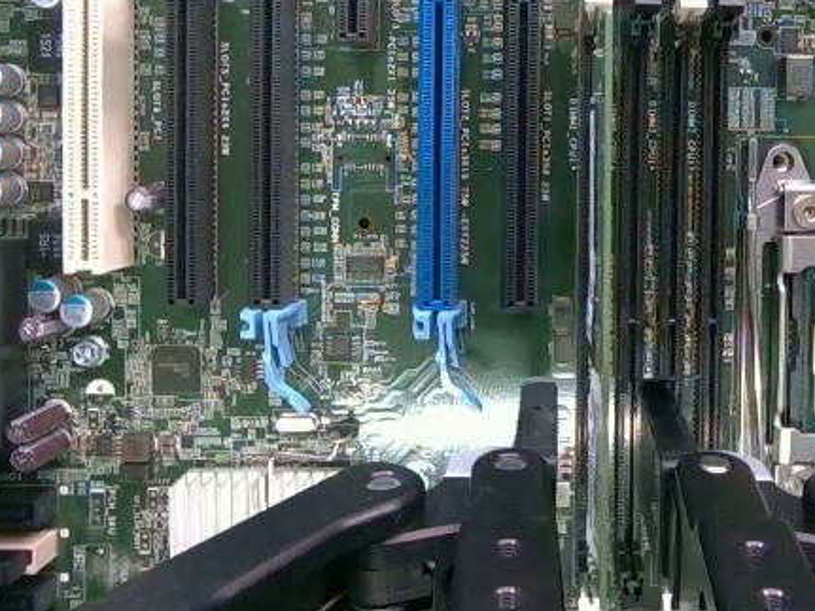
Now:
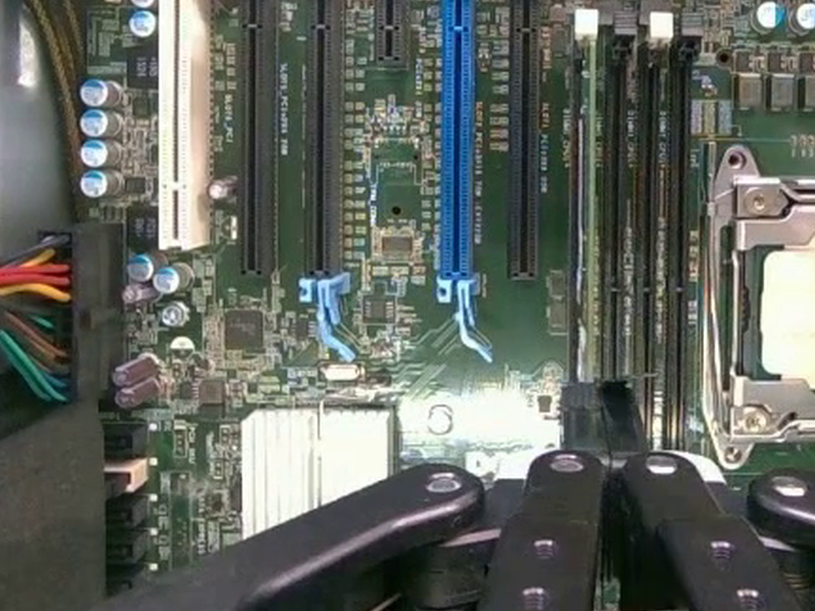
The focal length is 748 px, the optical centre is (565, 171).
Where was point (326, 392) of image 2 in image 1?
[277, 447]
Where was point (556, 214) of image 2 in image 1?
[560, 229]
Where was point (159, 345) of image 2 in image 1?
[72, 389]
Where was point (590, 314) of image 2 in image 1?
[604, 351]
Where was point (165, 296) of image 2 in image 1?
[78, 329]
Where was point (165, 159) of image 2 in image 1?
[71, 161]
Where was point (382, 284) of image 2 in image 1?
[347, 314]
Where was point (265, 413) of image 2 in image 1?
[202, 473]
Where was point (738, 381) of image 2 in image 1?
[784, 432]
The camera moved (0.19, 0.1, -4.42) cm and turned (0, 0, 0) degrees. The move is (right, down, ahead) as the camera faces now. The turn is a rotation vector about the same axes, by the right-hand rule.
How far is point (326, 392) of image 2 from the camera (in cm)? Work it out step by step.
In image 1: (277, 447)
Lens distortion: small
Corrected for the turn = (277, 447) rotated by (0, 0, 0) degrees = (277, 447)
Shift in y = 447 - 392 = 55 px
Pixels from centre = 447 - 171 = 276 px
Depth = (focal length × move down - pixels from centre × move ahead) / shift = (748 × 0.1 - 276 × (-4.42)) / 55 = (74.8 - (-1219.92)) / 55 = 1294.72 / 55 = 23.5 cm
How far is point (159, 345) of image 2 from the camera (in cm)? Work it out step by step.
In image 1: (72, 389)
Lens distortion: small
Corrected for the turn = (72, 389) rotated by (0, 0, 0) degrees = (72, 389)
Shift in x = 72 - 159 = -87 px
Pixels from centre = 72 - 565 = -493 px
Depth = (focal length × move right - pixels from centre × move ahead) / shift = (748 × 0.19 - (-493) × (-4.42)) / (-87) = (142.12 - 2179.06) / (-87) = -2036.94 / (-87) = 23.4 cm
